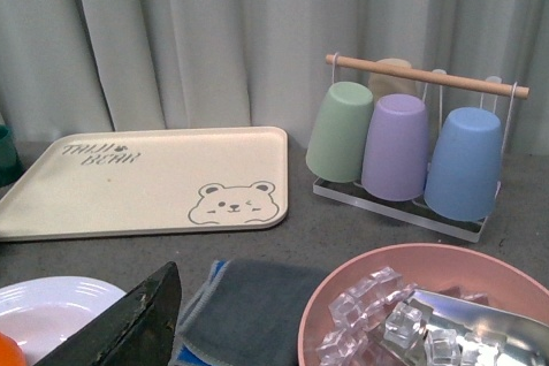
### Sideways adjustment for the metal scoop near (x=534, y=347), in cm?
13.4 cm to the right

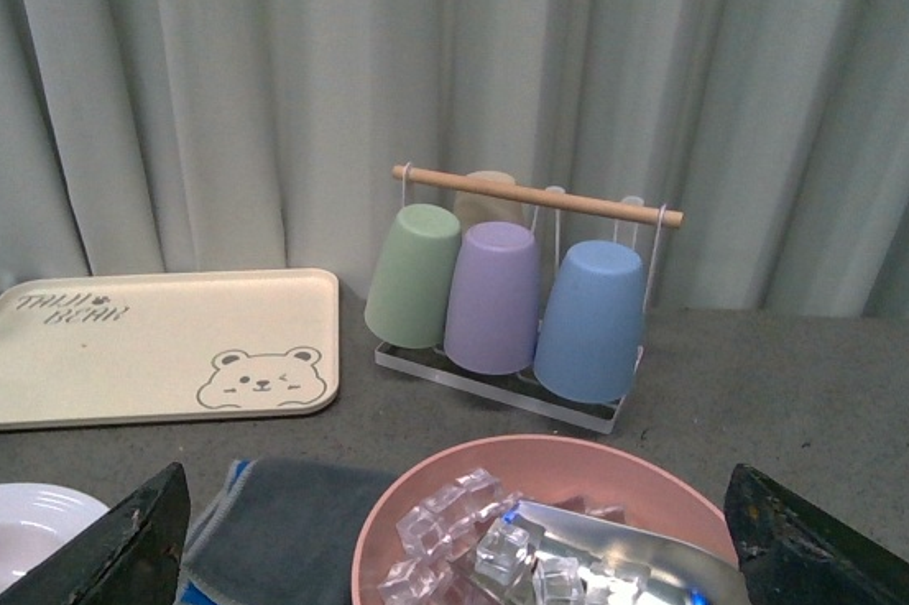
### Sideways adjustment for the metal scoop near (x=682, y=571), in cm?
13.1 cm to the right

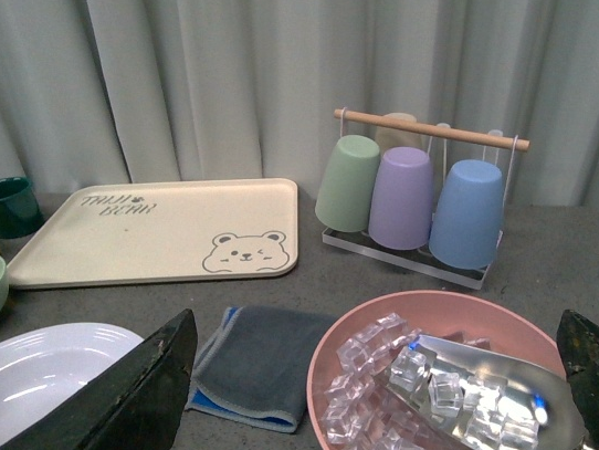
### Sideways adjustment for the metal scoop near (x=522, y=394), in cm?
12.5 cm to the right

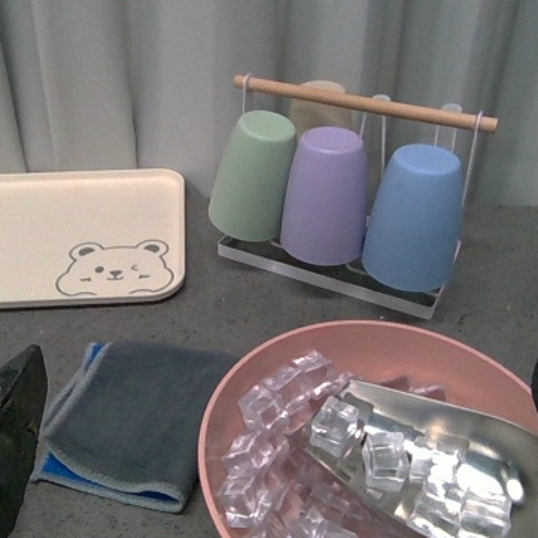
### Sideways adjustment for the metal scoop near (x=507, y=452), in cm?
13.6 cm to the right

